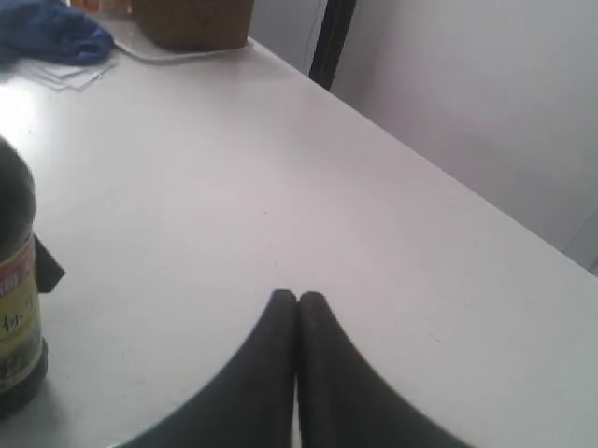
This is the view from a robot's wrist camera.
(1) Camera-to-spot at column 260, row 302 range? Tell me briefly.
Solution: The depth is 39 cm.
(2) distance from camera to the spot at column 505, row 56? Tell me briefly.
Solution: That's 103 cm.
(3) which one closer to camera, the spot at column 173, row 250 or the spot at column 274, row 48? Tell me briefly.
Solution: That would be the spot at column 173, row 250.
